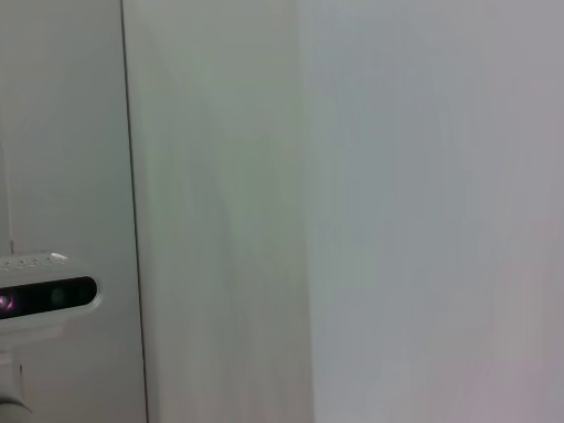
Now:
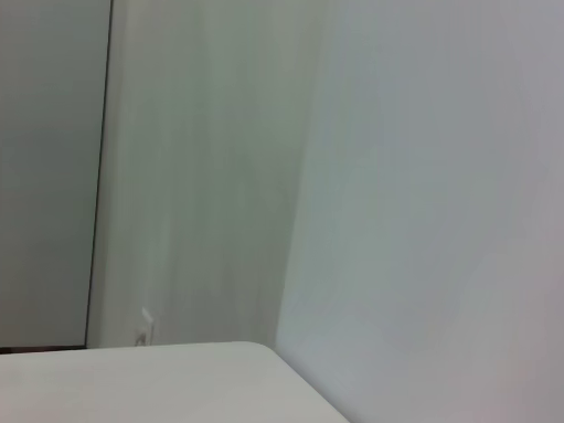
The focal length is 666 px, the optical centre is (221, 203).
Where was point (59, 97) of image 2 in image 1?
[96, 255]
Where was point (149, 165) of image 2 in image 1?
[186, 306]
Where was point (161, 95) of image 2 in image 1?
[188, 241]
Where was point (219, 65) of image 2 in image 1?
[233, 210]
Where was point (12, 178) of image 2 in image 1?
[63, 337]
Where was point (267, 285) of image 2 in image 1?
[311, 413]
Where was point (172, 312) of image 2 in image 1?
out of view
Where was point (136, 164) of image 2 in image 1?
[174, 306]
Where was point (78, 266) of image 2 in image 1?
[135, 413]
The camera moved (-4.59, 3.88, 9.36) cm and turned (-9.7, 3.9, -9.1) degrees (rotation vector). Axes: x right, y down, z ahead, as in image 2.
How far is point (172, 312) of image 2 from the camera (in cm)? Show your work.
In image 1: out of view, so can't triangulate
Depth by eye ≈ 141.6 cm
